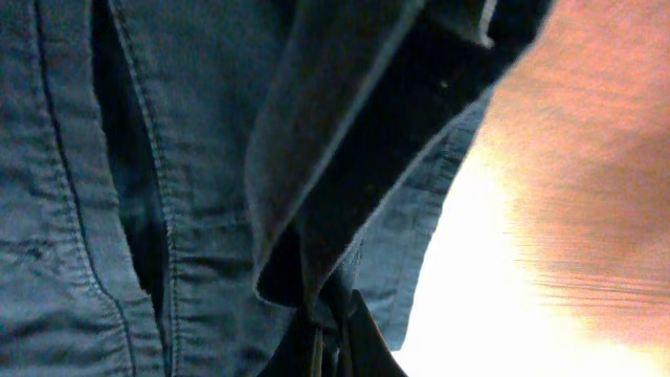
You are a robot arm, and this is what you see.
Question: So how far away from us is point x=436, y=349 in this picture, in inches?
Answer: about 10.7 inches

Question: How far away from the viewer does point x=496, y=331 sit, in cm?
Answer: about 27.7 centimeters

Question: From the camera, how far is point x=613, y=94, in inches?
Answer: about 7.4 inches

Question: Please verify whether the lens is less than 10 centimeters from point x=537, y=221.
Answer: no

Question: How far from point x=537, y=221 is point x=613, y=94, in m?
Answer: about 0.086 meters

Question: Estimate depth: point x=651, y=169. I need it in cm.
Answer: about 22.0 centimeters

